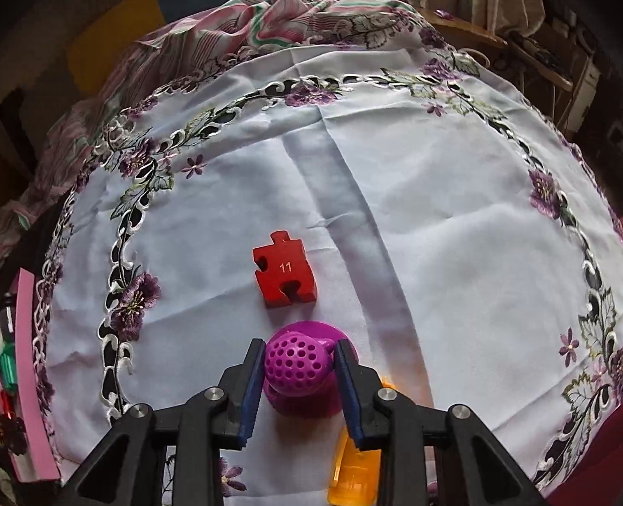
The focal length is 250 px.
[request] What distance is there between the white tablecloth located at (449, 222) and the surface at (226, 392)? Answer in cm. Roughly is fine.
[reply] 18
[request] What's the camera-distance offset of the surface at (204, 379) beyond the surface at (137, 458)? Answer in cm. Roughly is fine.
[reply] 10
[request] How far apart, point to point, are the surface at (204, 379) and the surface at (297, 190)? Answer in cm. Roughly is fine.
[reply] 15
